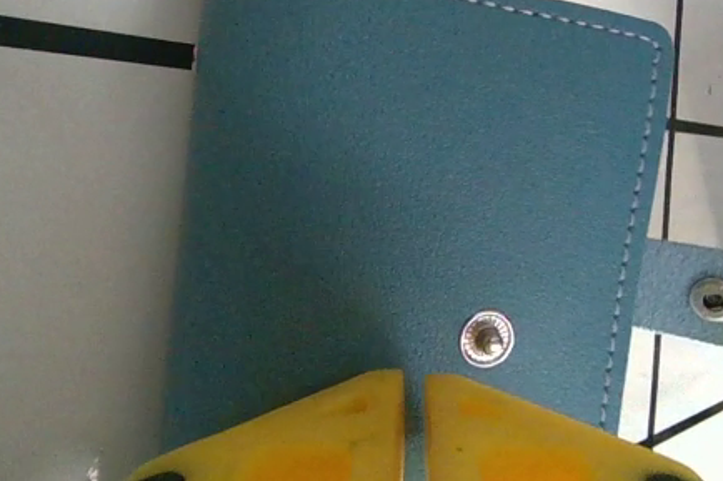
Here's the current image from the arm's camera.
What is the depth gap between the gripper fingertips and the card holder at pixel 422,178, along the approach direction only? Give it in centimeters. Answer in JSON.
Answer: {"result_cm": 1.4}
